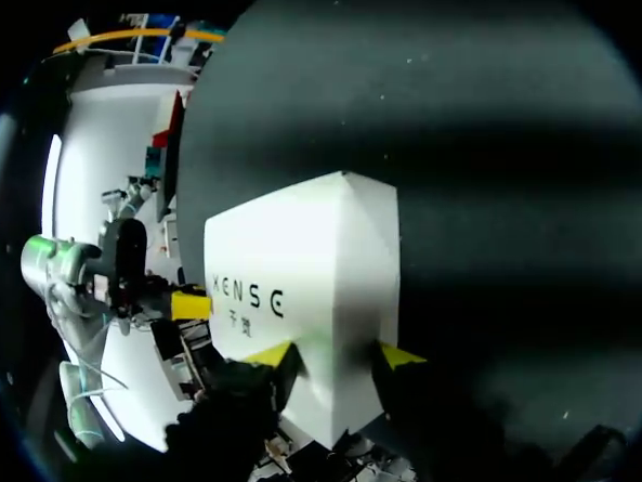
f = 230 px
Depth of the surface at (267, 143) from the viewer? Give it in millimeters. About 203 mm from the camera.
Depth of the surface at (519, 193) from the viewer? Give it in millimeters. About 69 mm from the camera.
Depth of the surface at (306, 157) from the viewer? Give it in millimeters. About 165 mm from the camera.
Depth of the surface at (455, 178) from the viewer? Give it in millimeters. About 91 mm from the camera.
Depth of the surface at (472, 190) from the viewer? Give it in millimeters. About 86 mm from the camera.
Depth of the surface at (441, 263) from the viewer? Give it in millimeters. About 101 mm from the camera.
